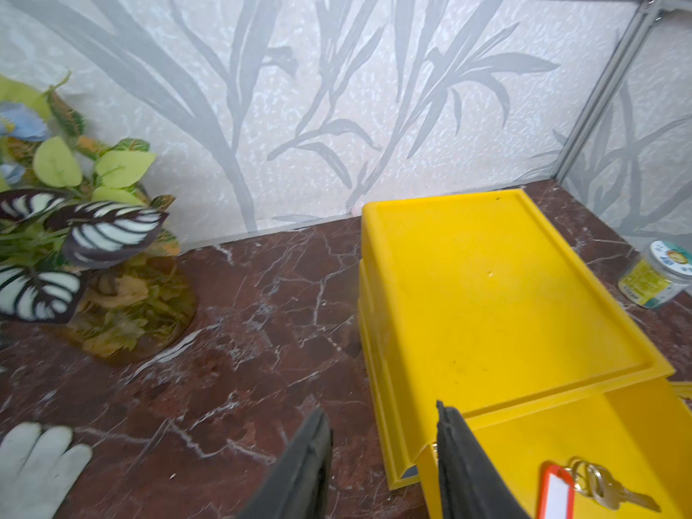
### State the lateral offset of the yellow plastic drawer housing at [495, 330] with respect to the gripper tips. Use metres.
right 0.083 m

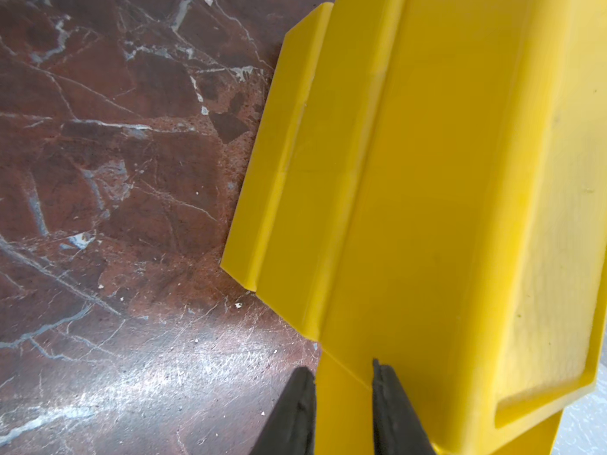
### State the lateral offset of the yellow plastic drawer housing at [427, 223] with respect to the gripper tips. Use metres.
right 0.029 m

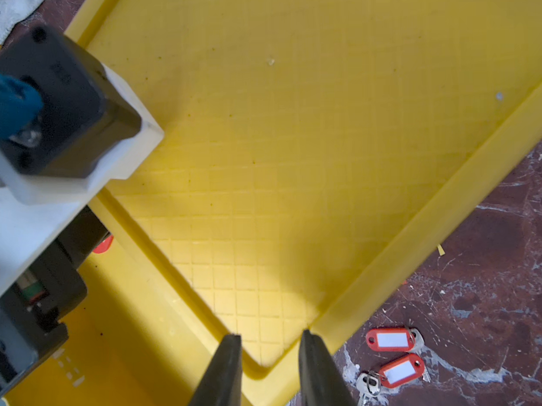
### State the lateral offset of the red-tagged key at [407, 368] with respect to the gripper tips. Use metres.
right 0.146 m

